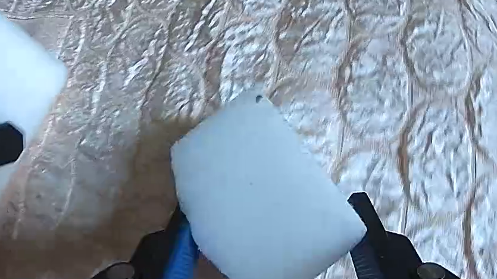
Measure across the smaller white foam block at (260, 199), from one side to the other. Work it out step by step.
Real span ≈ 4.1 cm
Edges: (199, 247), (314, 158)
Apparent span = √((314 − 199)² + (247 − 158)²) = 145 px
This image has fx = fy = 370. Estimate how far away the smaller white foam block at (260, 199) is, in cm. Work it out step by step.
Distance = focal length × real span ÷ apparent span = 370 × 4.1 ÷ 145 = 10.5 cm
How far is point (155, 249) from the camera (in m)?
0.089
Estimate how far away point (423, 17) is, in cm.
14.9
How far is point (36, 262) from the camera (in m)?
0.132
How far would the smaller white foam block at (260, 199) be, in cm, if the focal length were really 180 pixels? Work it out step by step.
Distance = focal length × real span ÷ apparent span = 180 × 4.1 ÷ 145 = 5.1 cm
